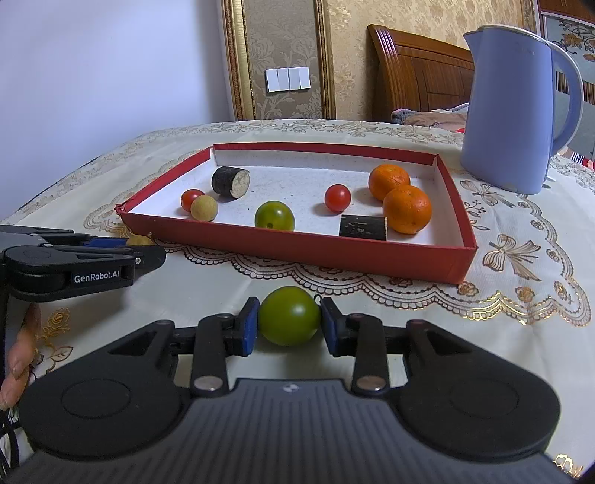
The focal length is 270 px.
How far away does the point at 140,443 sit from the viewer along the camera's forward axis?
1.35 inches

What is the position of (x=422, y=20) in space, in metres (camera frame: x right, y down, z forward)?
(0.703, -1.135, 1.004)

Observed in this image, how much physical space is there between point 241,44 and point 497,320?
1.013 meters

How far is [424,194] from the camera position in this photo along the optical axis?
214mm

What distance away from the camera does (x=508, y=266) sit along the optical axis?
177 millimetres

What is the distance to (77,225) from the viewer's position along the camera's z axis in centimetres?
30.4

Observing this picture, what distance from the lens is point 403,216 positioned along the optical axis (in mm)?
210

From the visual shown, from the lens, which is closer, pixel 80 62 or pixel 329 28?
pixel 80 62

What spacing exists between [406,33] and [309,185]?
1240 mm

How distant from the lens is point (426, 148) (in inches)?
16.47

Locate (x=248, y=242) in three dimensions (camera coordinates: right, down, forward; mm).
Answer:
(-30, 5, 207)

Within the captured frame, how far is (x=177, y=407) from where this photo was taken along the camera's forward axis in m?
0.046

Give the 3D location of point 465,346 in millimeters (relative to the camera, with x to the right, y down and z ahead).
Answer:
(51, 32, 64)

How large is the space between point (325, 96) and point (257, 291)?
1.030 meters

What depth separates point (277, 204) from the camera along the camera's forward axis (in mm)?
219

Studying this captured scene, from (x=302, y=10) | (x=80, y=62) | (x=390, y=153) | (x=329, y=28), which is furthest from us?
(x=329, y=28)

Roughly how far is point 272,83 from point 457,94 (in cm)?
105.4

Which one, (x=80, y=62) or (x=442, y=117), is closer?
(x=80, y=62)

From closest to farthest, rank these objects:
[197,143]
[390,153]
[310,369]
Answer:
[310,369] → [390,153] → [197,143]

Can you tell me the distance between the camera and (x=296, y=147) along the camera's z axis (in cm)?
35.2

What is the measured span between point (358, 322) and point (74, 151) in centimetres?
113.0

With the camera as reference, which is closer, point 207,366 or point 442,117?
point 207,366

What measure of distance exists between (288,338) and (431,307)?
100 millimetres
